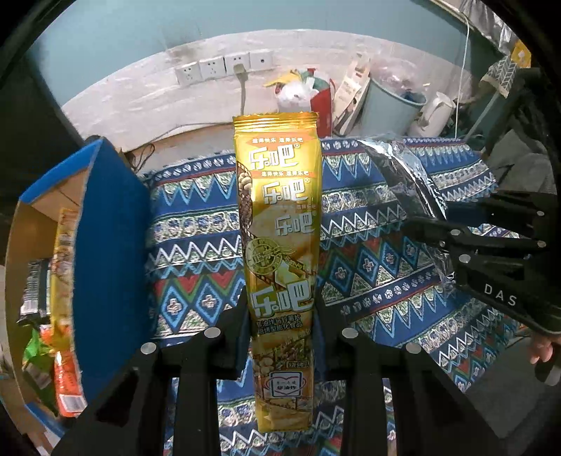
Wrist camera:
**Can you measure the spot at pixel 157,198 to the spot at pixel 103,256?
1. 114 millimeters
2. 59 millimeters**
1

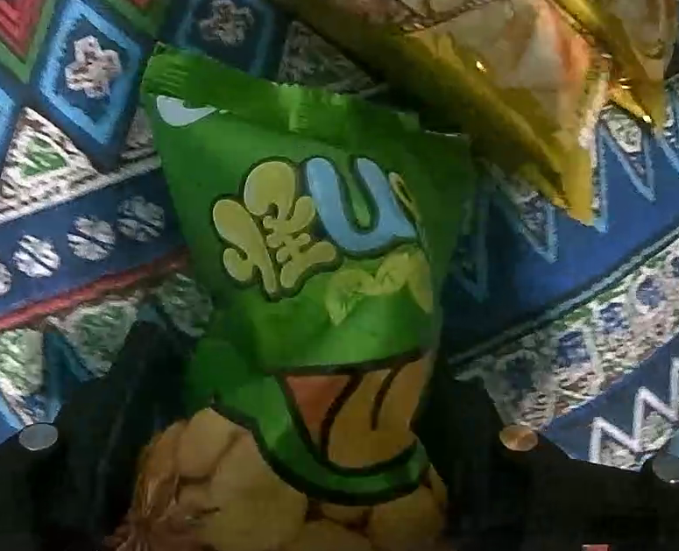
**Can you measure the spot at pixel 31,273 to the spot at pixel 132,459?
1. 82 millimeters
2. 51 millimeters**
2

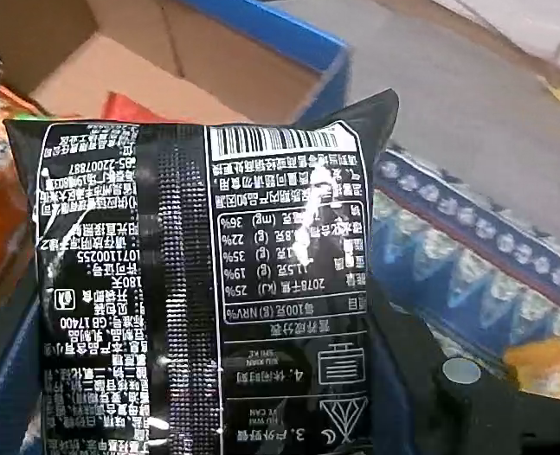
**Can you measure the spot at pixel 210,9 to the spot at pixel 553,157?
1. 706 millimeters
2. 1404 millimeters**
1

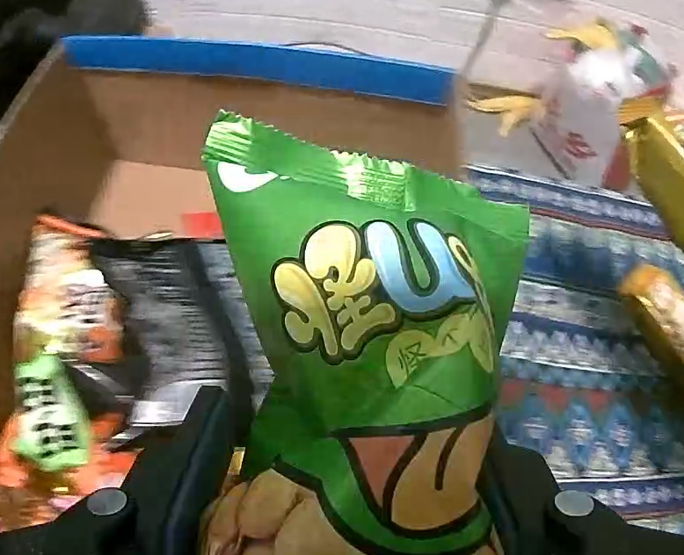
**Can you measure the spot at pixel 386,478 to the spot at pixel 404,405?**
12 millimeters

